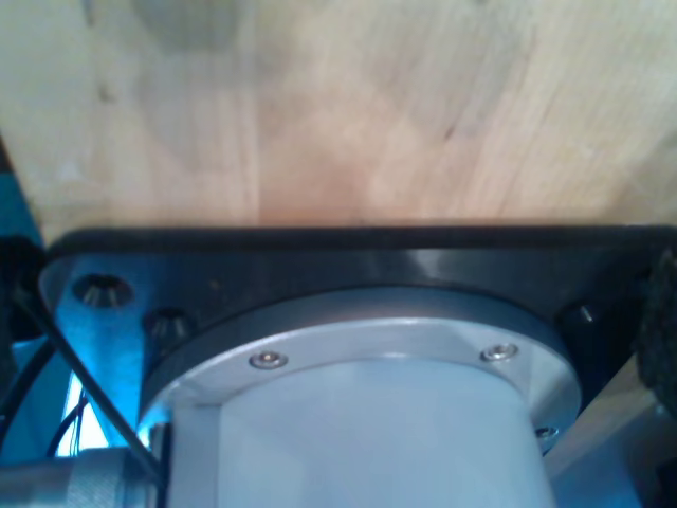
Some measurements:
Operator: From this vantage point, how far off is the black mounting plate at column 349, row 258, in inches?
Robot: 5.1
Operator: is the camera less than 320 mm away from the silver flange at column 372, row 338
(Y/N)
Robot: Y.
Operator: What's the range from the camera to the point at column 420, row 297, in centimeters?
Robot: 13.8
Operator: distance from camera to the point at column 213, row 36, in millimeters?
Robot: 93
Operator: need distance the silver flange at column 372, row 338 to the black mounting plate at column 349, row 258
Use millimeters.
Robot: 22
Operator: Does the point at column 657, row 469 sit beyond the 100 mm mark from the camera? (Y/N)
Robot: Y.
